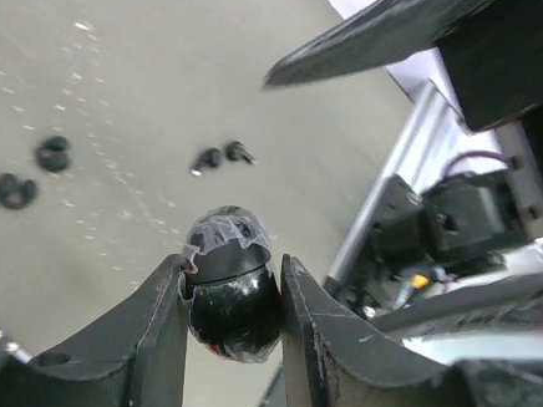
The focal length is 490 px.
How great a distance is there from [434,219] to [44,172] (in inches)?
12.63

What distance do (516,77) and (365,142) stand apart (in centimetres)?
41.2

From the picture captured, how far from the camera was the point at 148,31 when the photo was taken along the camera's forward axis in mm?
432

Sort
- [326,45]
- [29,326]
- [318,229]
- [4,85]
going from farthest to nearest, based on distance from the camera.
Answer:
1. [318,229]
2. [4,85]
3. [29,326]
4. [326,45]

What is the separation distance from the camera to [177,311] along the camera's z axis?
4.36 inches

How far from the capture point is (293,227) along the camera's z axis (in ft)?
1.531

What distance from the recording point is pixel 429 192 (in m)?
0.442

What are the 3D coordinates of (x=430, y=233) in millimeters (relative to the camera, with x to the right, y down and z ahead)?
(141, 27, 447)

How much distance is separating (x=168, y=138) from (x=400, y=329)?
297 mm

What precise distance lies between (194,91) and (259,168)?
0.094 meters

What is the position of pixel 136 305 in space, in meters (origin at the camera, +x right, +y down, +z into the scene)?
(-0.029, 0.022, 0.101)

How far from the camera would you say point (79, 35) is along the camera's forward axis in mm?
385

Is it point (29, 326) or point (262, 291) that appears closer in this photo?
point (262, 291)

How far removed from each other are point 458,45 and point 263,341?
0.136 m

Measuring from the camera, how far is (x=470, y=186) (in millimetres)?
421

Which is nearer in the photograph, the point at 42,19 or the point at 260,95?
the point at 42,19

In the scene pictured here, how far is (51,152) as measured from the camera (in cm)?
33.4

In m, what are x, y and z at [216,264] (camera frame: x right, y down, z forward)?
(-0.014, 0.015, 0.121)

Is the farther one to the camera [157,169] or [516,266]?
[516,266]

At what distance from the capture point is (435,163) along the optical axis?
661 mm

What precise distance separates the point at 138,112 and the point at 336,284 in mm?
242

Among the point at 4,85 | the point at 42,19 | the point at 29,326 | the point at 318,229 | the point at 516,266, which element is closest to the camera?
the point at 29,326

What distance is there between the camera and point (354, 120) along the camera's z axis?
58.5cm
